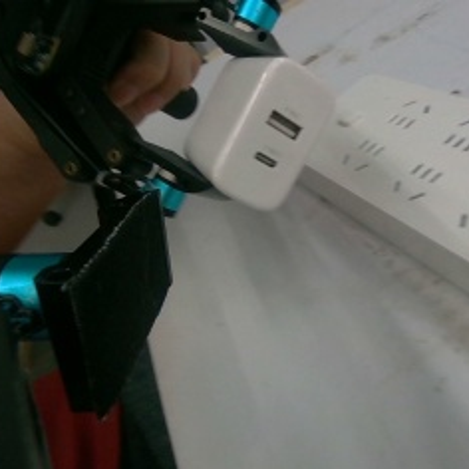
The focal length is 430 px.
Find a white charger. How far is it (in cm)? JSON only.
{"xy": [269, 106], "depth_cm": 14.5}
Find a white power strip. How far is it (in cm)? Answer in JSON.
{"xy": [420, 154], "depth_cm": 23.0}
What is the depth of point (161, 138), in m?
0.44
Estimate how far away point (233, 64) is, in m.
0.16
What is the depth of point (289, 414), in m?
0.20
